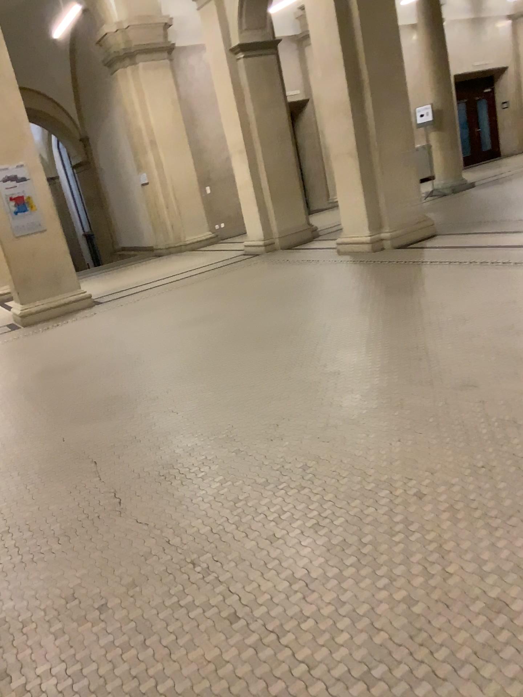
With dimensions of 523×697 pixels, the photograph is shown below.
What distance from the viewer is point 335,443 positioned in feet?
9.23

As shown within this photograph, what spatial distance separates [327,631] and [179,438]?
5.63 ft

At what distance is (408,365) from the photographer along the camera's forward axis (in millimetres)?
3582

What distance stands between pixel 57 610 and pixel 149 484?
816 millimetres

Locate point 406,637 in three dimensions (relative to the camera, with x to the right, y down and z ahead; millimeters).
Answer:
(415, 843, 1642)

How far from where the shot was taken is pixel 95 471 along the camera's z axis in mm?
3107

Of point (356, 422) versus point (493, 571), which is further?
point (356, 422)

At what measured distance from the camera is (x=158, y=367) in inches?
183

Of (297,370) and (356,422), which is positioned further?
(297,370)

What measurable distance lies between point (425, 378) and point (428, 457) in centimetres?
90

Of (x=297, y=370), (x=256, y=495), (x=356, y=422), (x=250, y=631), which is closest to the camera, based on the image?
(x=250, y=631)

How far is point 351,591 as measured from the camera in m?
1.86

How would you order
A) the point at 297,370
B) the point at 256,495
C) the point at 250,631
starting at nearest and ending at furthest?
1. the point at 250,631
2. the point at 256,495
3. the point at 297,370

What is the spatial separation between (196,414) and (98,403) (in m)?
0.97

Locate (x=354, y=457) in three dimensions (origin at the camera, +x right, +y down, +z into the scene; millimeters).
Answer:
(431, 535, 2646)

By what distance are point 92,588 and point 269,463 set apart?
0.98m

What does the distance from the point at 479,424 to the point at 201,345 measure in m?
2.76

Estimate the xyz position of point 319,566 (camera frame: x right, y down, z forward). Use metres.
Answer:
(0.20, 0.78, 2.00)

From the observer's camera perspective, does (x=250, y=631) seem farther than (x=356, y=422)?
No

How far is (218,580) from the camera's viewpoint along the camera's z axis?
2.04 m

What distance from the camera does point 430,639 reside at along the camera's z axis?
1615 millimetres

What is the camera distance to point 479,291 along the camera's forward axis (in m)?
4.66

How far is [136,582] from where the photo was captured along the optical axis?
2.12 m
